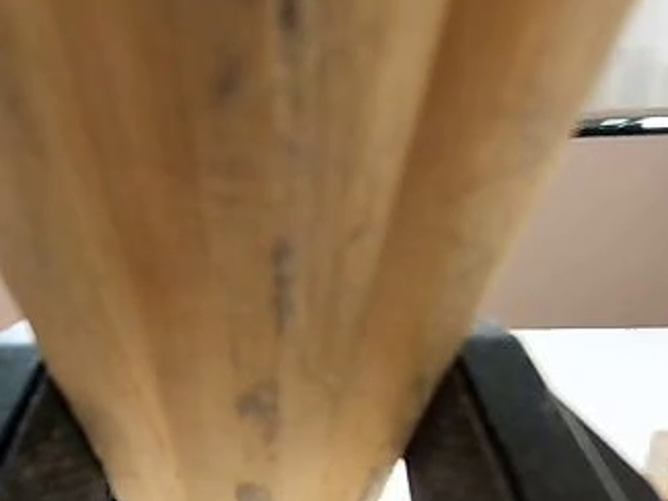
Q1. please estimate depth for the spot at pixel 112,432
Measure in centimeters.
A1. Around 7.0 cm.

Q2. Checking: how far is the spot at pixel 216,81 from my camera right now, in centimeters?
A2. That's 4.2 cm.

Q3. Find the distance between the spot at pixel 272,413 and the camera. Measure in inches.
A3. That's 2.6 in.

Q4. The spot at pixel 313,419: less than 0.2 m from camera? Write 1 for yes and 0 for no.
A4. 1

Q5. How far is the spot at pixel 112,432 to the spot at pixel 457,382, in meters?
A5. approx 0.040 m

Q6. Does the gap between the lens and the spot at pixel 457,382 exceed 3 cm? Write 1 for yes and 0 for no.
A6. 1

